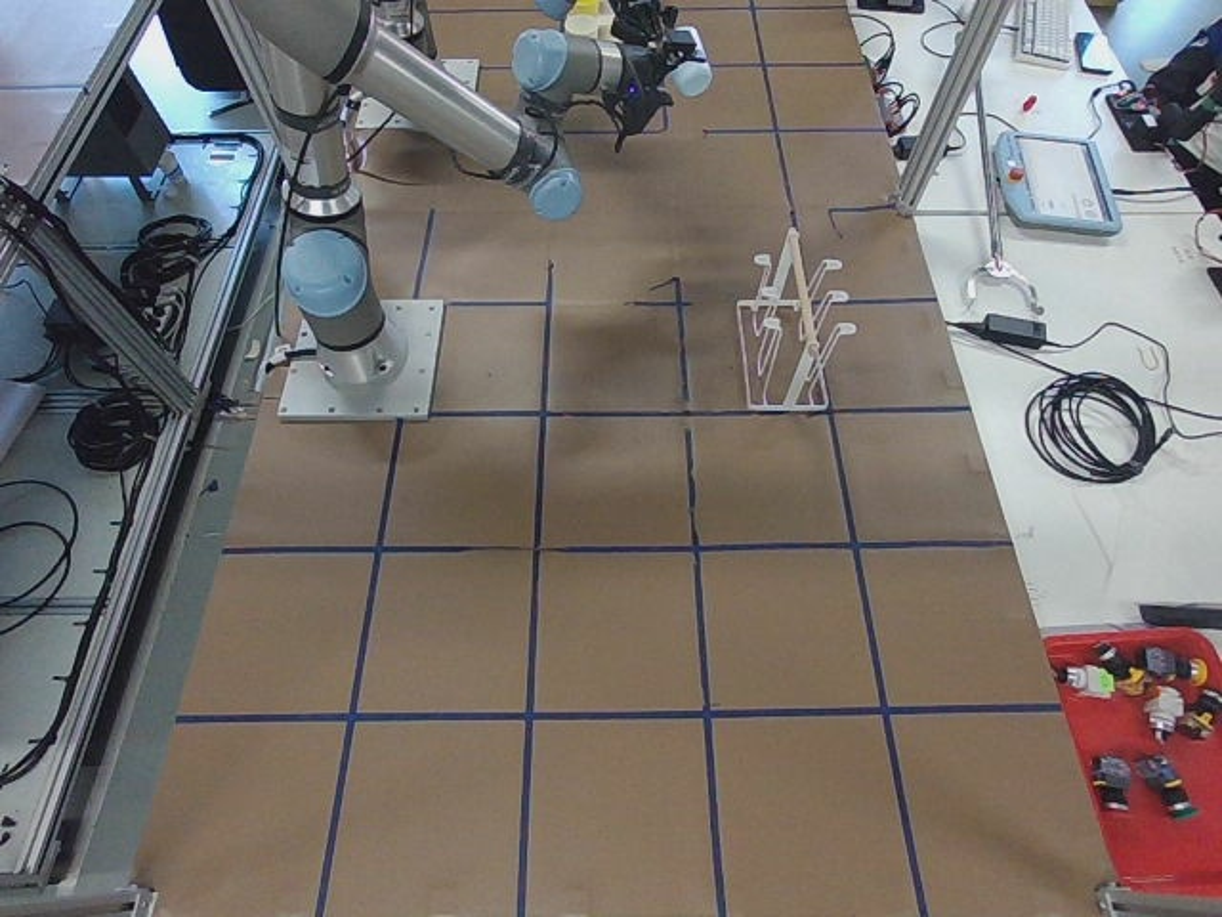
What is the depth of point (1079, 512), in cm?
116.1
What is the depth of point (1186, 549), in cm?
112.9
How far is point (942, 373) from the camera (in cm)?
121.3
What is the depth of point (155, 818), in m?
0.891
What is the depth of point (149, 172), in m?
2.347
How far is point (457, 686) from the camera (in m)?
0.964
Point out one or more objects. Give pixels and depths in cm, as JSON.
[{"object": "black power adapter", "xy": [1007, 329], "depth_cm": 133.2}, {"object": "white keyboard", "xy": [1041, 39], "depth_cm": 176.9}, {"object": "red parts tray", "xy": [1127, 694], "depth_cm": 100.8}, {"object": "blue teach pendant", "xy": [1045, 182], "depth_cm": 151.5}, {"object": "coiled black cable", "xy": [1095, 426], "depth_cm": 123.5}, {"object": "green handled reach grabber", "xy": [997, 266], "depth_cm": 141.2}]
